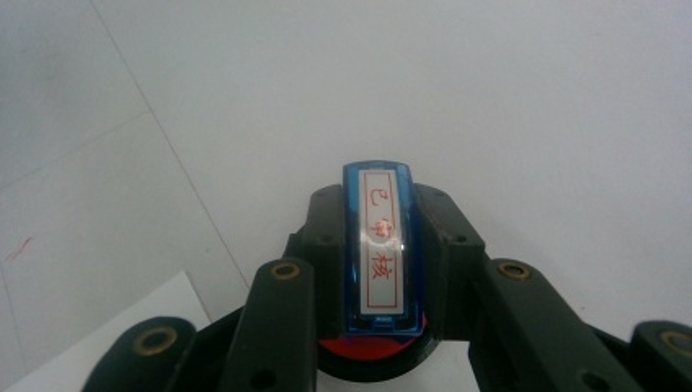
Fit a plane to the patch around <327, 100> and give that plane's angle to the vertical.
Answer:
90 deg
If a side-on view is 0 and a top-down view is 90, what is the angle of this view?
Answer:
66 deg
